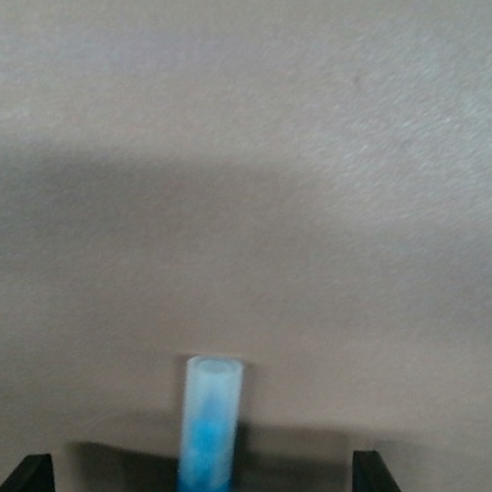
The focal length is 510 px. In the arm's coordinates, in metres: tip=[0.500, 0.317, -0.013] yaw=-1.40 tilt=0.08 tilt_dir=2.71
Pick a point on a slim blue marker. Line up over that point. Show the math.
Slim blue marker: at (206, 486)
Spot straight below the gripper: (204, 461)
Gap right in the image ≈ 0.003 m
Gap up in the image ≈ 0.008 m, after correcting for the viewing angle (in raw pixels, the point is below the landing spot)
Image right, in the arm's axes = (cos(yaw), sin(yaw)) = (cos(-1.40), sin(-1.40)) = (0.170, -0.985)
Image up, in the arm's axes = (-sin(yaw), cos(yaw)) = (0.985, 0.170)
Move = gap right × image right + gap up × image up = 0.003 × (0.170, -0.985) + 0.008 × (0.985, 0.170) = (0.008, -0.002) m
New position = tip + move = (0.500, 0.317) + (0.008, -0.002) = (0.508, 0.315) m
Length of the move = √(0.008² + (-0.002)²) = 0.008 m
Lined up to begin with (within 0.02 m)? 0.008 < 0.02, so yes
